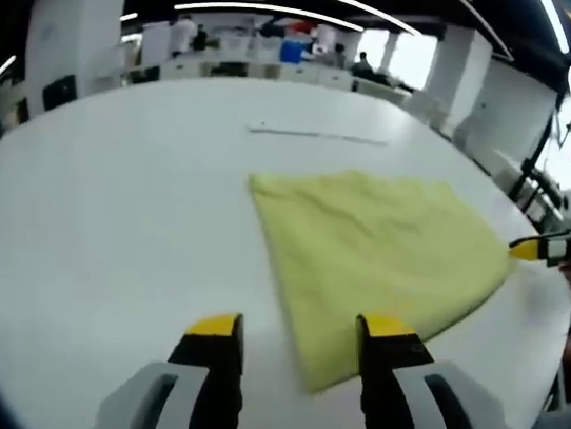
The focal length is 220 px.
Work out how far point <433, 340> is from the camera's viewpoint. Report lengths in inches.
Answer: about 5.1 in
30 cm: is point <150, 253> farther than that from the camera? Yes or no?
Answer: no
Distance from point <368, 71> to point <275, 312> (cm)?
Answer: about 292.8 cm
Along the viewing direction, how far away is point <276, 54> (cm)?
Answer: about 186.4 cm
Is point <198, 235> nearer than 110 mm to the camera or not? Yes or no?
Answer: no
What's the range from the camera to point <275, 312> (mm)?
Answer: about 142 mm
